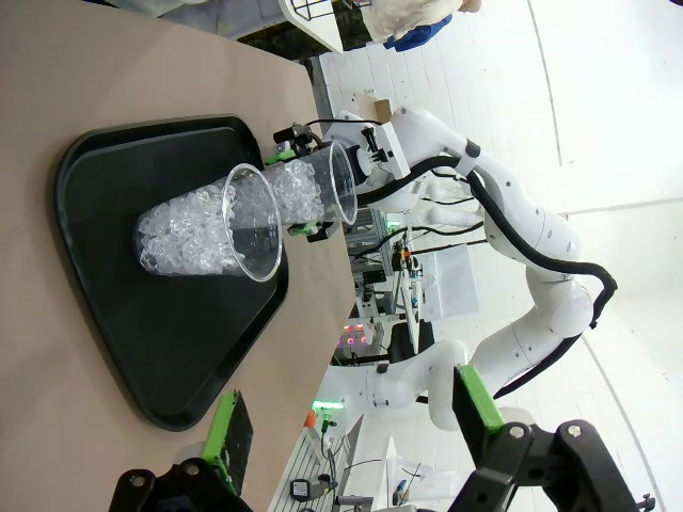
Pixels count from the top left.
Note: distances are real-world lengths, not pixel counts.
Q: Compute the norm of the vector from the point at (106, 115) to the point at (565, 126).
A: 424.3 cm
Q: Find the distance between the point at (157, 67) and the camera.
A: 31.8 cm
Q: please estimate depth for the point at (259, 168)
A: 50.8 cm
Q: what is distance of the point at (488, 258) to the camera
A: 407.7 cm
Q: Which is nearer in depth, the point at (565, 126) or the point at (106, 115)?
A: The point at (106, 115)
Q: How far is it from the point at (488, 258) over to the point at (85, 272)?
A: 421.3 cm
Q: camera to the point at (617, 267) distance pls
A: 370.6 cm
